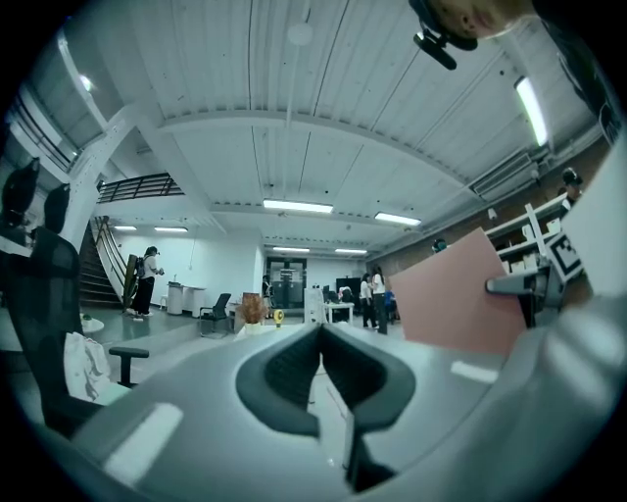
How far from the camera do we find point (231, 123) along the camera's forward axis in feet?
3.873

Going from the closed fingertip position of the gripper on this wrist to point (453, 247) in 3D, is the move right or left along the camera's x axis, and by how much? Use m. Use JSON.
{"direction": "right", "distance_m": 0.271}

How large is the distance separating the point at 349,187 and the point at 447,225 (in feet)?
10.442

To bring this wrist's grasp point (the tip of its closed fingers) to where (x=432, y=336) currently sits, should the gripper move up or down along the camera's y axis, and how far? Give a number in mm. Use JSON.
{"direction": "down", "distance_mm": 130}

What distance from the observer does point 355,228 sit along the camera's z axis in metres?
4.347

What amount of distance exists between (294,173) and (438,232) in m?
4.292

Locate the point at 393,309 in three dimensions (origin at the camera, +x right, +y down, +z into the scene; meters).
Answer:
(2.487, 1.935, 4.367)

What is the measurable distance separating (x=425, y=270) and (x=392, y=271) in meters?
5.570

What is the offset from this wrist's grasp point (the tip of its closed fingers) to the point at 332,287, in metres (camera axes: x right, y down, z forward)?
(0.543, 1.316, 5.208)

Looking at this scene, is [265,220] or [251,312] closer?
[251,312]

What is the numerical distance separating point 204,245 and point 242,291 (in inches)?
74.30

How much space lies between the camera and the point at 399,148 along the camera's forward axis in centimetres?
155.9

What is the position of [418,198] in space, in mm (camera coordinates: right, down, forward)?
(2233, -1151, 2797)

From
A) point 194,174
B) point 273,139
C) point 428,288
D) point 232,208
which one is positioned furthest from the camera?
point 232,208

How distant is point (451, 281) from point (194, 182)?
136.09 inches

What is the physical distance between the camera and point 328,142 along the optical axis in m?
1.735

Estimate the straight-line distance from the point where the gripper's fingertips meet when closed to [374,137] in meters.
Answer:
2.108

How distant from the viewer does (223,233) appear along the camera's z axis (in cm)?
406.6

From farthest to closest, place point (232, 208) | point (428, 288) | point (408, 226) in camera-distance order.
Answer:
point (408, 226) → point (232, 208) → point (428, 288)

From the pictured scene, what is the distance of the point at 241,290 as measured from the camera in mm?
3772

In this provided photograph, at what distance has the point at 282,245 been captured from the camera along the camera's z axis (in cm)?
504.4

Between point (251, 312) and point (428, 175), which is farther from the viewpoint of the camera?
point (428, 175)

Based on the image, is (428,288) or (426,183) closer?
(428,288)

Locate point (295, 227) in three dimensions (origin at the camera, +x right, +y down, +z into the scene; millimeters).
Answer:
(-657, -670, 4305)

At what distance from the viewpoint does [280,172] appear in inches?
87.72

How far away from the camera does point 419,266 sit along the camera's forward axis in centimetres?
30.7

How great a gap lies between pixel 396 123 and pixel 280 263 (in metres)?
5.113
